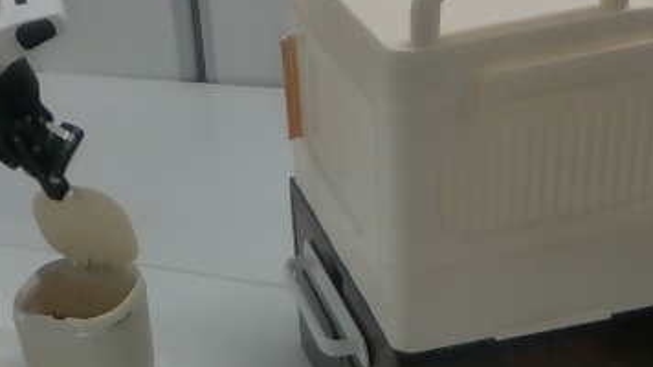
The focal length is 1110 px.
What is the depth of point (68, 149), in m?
0.983
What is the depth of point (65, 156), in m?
0.994
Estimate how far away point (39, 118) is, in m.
0.976
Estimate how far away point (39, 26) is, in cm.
90.0
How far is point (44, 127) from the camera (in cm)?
97.6
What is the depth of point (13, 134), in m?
0.987
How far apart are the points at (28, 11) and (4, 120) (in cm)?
10.0
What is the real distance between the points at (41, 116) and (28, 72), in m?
0.042
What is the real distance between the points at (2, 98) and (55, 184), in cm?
13.9
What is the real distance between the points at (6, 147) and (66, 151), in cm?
6.9
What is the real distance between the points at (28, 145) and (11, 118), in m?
0.049
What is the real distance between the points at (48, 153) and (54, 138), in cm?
5.5
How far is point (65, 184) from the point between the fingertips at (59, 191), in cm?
1.7
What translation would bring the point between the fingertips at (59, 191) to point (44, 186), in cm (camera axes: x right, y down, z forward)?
-1.2, -0.3, -1.9
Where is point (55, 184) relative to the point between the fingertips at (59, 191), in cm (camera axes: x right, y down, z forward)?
-0.1, -0.4, -2.4
